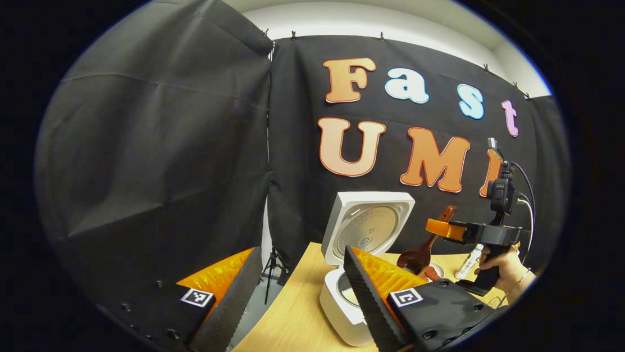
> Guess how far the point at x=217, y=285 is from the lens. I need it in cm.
It's 7.9 centimeters away.
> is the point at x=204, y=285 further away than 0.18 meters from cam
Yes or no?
no
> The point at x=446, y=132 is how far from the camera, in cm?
The depth is 62.0 centimeters.
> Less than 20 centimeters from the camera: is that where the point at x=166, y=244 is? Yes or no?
no
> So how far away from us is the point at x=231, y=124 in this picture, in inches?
Its depth is about 24.6 inches.
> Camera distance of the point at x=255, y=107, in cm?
Looks like 74.0 centimeters.
